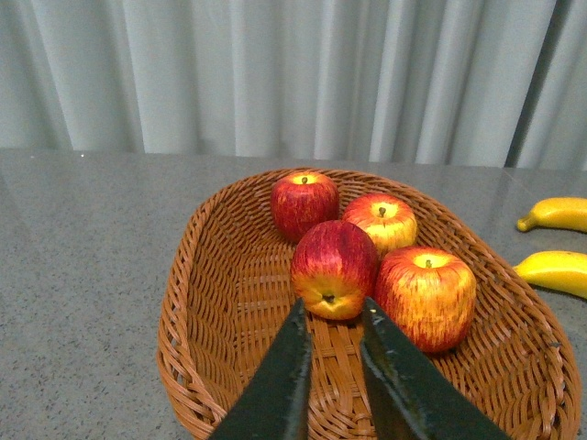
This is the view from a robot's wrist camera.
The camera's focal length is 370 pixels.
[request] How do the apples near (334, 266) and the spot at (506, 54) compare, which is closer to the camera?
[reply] the apples near (334, 266)
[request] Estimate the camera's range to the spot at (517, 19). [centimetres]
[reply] ~54.3 cm
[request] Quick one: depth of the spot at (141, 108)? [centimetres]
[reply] ~62.0 cm
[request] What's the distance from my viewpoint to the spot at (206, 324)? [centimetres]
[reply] ~24.3 cm
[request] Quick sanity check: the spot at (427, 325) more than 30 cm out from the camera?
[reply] no
